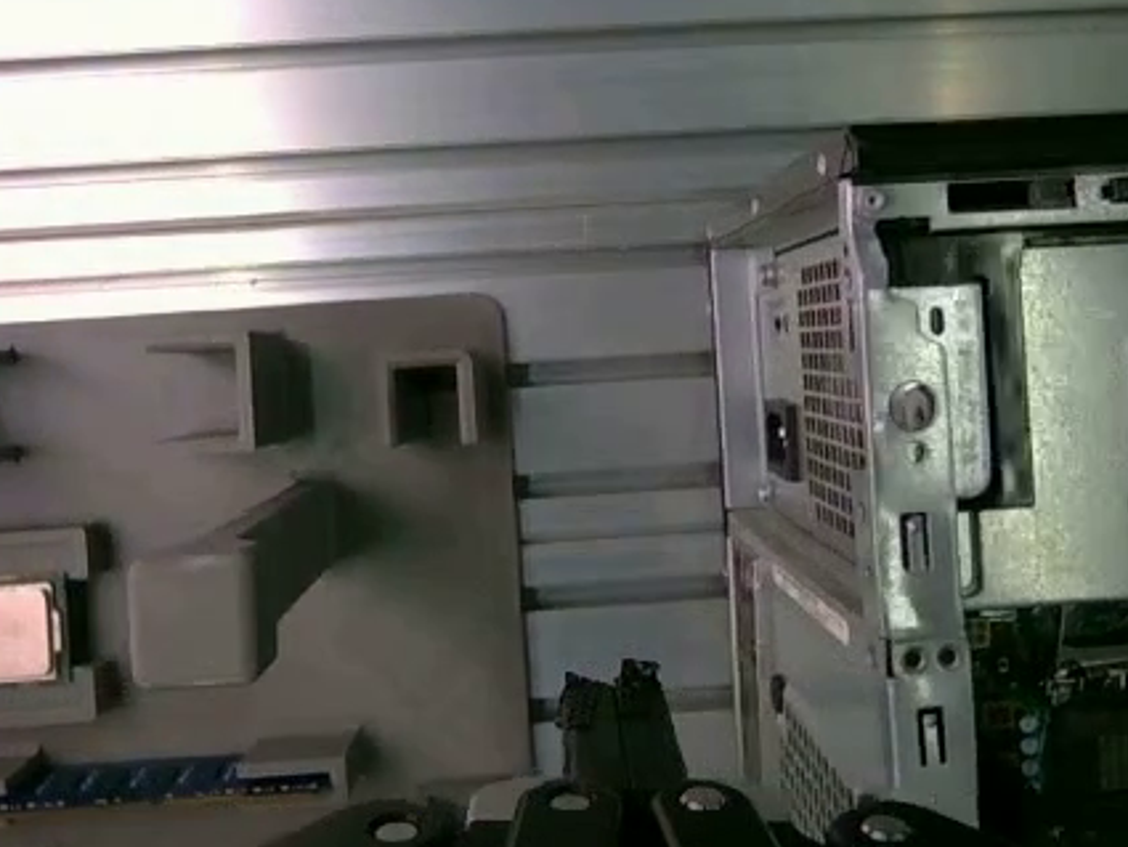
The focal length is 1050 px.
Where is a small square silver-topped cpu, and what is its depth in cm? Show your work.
Pixel: (9, 617)
Opposite edges: (9, 582), (9, 683)
Size in the image = 683 - 582 = 101 px
Physical size ~ 3.4 cm
Distance = focal length * physical size / size in the image = 1050 * 3.4 / 101 = 35.3 cm
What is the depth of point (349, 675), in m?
0.36
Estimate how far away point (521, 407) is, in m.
0.38
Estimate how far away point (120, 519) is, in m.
0.36
